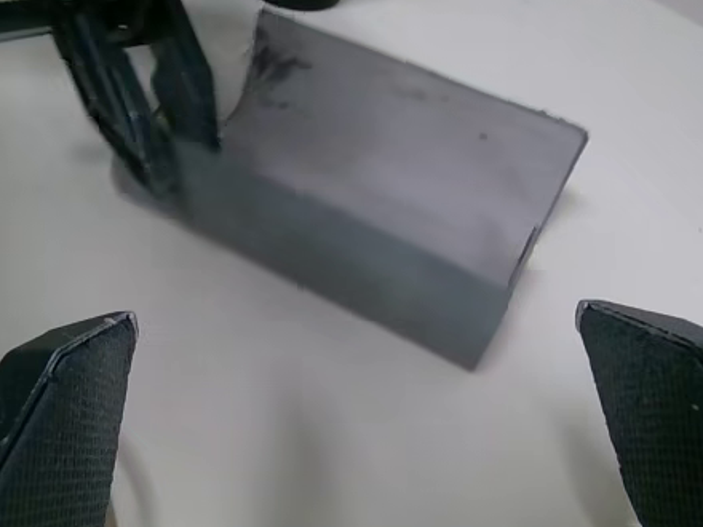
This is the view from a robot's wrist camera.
The spot at pixel (620, 340) from the spot at pixel (668, 369), distance, in mm? A rough figure will do. The 3D distance between the spot at pixel (620, 340) and the spot at pixel (668, 369) comes to 12 millimeters.
The spot at pixel (112, 339) from the spot at pixel (50, 16), distance, in mm? A rough figure will do. The 3D distance between the spot at pixel (112, 339) and the spot at pixel (50, 16) comes to 174 millimeters.
The spot at pixel (502, 374) from the spot at pixel (297, 371), distance, in mm? A rough figure will do. The 3D distance between the spot at pixel (502, 374) and the spot at pixel (297, 371) comes to 69 millimeters.
Depth of the spot at pixel (297, 371) from the viewer, in mm? A rough figure will do. The distance between the camera and the spot at pixel (297, 371) comes out to 204 millimeters.
How far is the spot at pixel (668, 369) from where the picture was taken, in mm? A rough figure will do. The depth at the spot at pixel (668, 369) is 82 millimeters.
Hey, which is nearer the camera, the spot at pixel (689, 344) or the spot at pixel (502, 374)? From the camera's viewpoint, the closer of the spot at pixel (689, 344) and the spot at pixel (502, 374) is the spot at pixel (689, 344).
Give the depth of the spot at pixel (620, 340) relative to the camera. Give it in mm. A rough figure will do. The camera is separated from the spot at pixel (620, 340) by 93 millimeters.
